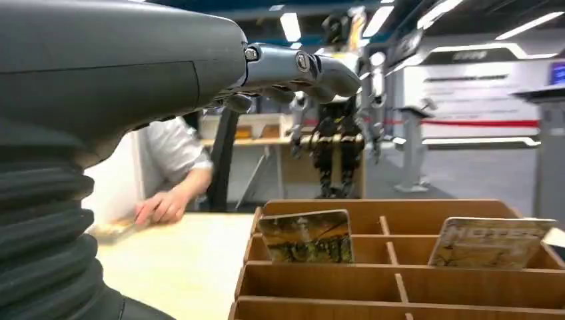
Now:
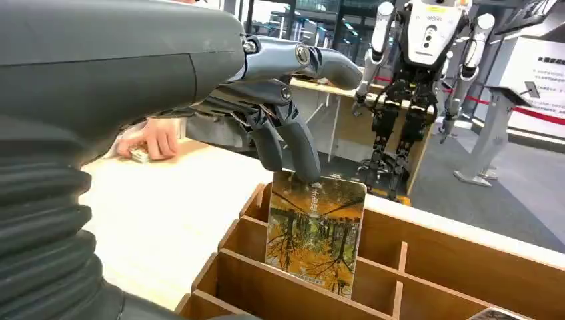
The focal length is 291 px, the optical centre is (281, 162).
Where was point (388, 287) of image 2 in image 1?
[381, 250]
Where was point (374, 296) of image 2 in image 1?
[373, 258]
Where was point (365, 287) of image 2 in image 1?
[367, 257]
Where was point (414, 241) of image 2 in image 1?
[388, 213]
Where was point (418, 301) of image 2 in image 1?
[407, 252]
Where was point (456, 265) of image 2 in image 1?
[423, 222]
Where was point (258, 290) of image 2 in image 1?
[287, 286]
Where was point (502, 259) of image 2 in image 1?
[450, 206]
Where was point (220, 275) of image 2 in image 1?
[251, 285]
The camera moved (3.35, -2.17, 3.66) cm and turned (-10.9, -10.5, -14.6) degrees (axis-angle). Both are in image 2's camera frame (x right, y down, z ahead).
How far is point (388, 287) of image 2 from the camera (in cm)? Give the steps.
Same point in image 1: (381, 250)
Lens distortion: small
Without the rotation = (381, 250) rotated by (10.9, 10.5, 14.6) degrees = (418, 226)
Disparity in y = 226 - 287 = -61 px
Pixels from centre = 226 - 162 = 64 px
Depth = (focal length · move down - pixels from centre · move ahead) / disparity = (291 · (-2.17) - 64 · 3.66) / (-61) = (-631.47 - 234.24) / (-61) = -865.71 / (-61) = 14.2 cm
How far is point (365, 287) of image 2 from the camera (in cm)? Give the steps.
Same point in image 1: (367, 257)
Lens distortion: small
Without the rotation = (367, 257) rotated by (10.9, 10.5, 14.6) degrees = (401, 229)
Disparity in y = 229 - 287 = -58 px
Pixels from centre = 229 - 162 = 67 px
Depth = (focal length · move down - pixels from centre · move ahead) / disparity = (291 · (-2.17) - 67 · 3.66) / (-58) = (-631.47 - 245.22) / (-58) = -876.69 / (-58) = 15.1 cm
